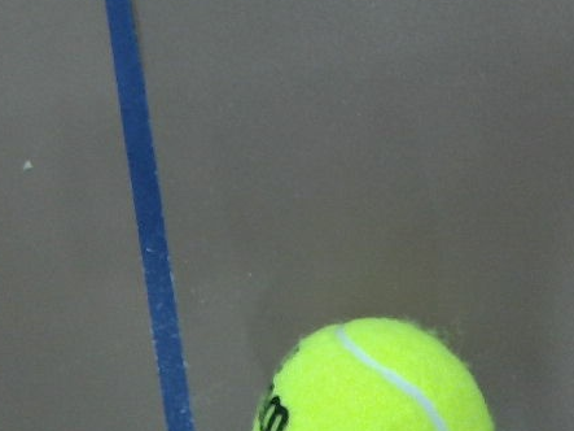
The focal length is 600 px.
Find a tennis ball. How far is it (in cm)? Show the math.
Position in the image: (369, 387)
Opposite edges: (268, 388), (478, 388)
Apparent size = 478 − 268 = 210 px
Actual size ≈ 5.8 cm
Depth = focal length × actual size ÷ apparent size = 600 × 5.8 ÷ 210 = 16.6 cm
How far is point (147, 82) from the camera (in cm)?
20.5
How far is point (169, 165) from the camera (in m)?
0.21
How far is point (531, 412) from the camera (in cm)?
20.0
